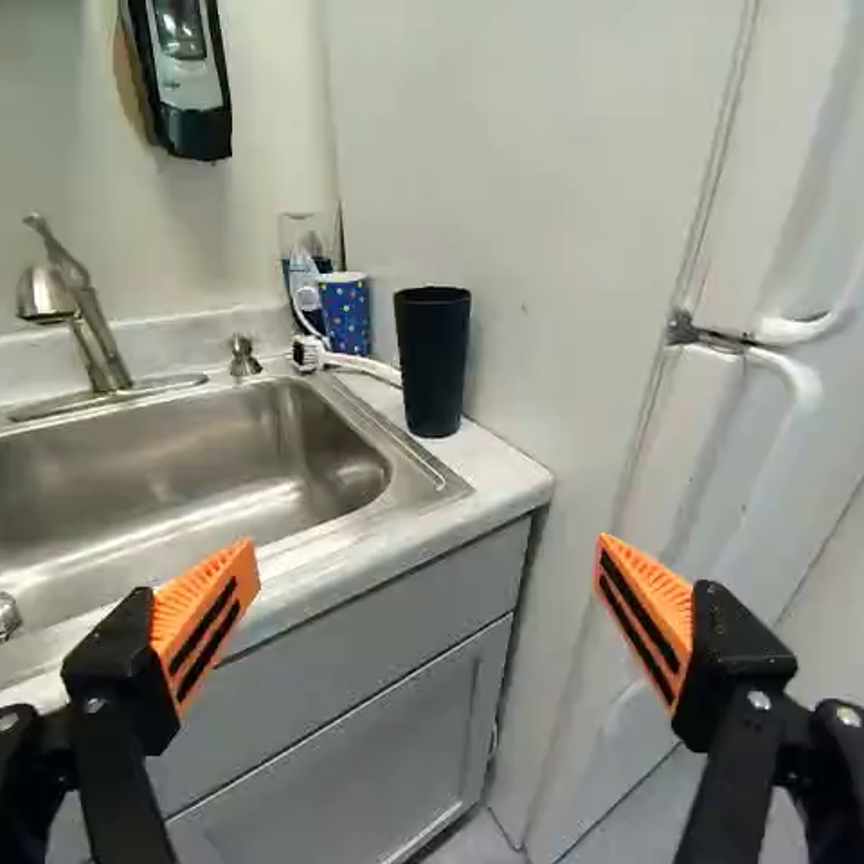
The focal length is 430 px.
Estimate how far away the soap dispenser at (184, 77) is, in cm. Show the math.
Physical size ≈ 11.0 cm
Opposite edges: (140, 85), (226, 71)
Apparent size = √((226 - 140)² + (85 - 71)²) = 87 px
Distance = focal length · physical size / apparent size = 430 · 11.0 / 87 = 54.4 cm
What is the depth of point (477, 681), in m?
0.577
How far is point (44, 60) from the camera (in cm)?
52.3
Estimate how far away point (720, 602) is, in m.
0.124
